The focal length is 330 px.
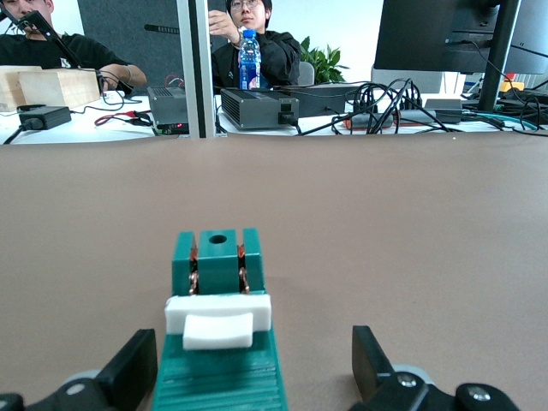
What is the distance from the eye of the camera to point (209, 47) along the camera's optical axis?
46.1cm

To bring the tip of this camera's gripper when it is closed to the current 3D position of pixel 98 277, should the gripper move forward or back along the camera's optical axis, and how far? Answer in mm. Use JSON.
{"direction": "forward", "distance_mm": 42}

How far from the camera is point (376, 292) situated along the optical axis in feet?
0.65

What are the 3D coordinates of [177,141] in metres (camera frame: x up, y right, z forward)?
(0.103, -0.151, 0.507)

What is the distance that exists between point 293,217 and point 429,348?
15.4 cm

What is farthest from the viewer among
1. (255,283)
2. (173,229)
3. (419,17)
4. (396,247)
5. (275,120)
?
(419,17)

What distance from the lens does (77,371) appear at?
0.476ft

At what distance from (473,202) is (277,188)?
19.2cm

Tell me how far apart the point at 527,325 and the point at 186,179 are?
0.32 m

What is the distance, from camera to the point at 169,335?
0.12 metres

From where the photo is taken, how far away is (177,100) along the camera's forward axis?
2.081 ft

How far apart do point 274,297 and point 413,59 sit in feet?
2.60

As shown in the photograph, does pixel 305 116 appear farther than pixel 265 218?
Yes

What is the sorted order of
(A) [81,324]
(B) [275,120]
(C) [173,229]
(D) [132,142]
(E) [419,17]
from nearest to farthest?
(A) [81,324] < (C) [173,229] < (D) [132,142] < (B) [275,120] < (E) [419,17]

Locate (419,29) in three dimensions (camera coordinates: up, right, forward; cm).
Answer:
(41.4, 33.1, 75.9)

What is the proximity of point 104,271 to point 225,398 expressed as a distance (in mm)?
146

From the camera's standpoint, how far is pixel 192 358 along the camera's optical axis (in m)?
0.12

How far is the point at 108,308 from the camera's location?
0.18 m

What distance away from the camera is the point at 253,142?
0.51 m

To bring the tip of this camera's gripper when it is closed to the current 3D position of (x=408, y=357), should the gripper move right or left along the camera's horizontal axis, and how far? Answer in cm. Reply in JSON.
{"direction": "right", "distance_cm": 7.2}

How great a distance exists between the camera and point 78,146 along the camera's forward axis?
49.9 centimetres

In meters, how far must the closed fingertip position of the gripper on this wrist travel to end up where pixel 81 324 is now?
0.09

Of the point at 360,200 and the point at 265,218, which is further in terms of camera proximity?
the point at 360,200

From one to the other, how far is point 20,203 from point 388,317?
332 mm

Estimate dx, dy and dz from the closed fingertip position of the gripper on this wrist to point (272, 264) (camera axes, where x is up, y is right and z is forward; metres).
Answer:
(0.025, 0.008, 0.058)

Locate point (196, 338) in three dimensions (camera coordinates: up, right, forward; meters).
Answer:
(-0.042, -0.026, 0.108)
